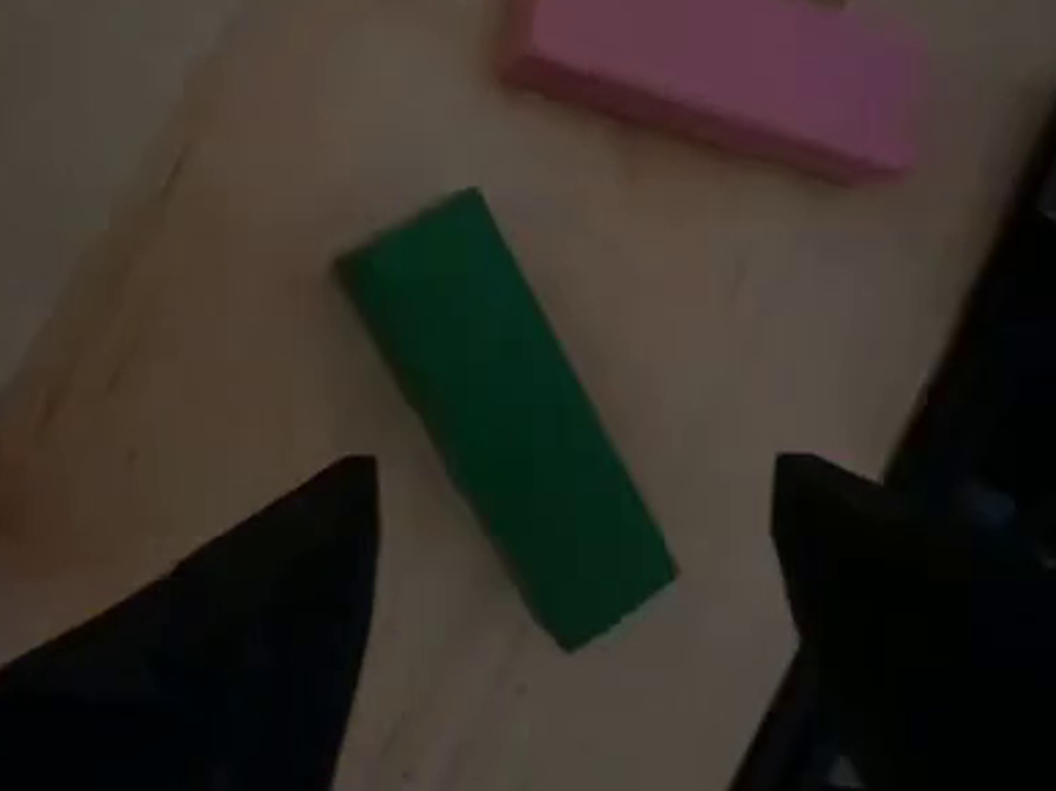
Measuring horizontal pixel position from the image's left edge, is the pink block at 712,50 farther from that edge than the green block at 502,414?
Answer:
yes
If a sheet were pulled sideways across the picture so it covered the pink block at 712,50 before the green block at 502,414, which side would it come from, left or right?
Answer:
right
